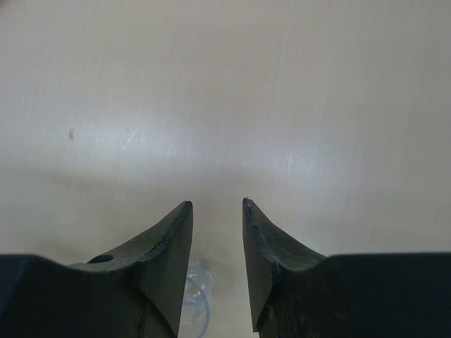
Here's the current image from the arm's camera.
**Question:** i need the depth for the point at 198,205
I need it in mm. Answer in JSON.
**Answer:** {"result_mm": 292}

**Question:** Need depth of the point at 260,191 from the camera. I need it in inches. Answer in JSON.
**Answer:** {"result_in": 11.3}

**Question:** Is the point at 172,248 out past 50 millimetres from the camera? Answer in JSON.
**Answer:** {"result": true}

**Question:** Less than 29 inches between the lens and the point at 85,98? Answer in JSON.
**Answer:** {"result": true}

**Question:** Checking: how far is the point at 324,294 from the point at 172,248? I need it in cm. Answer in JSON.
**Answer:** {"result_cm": 6.8}

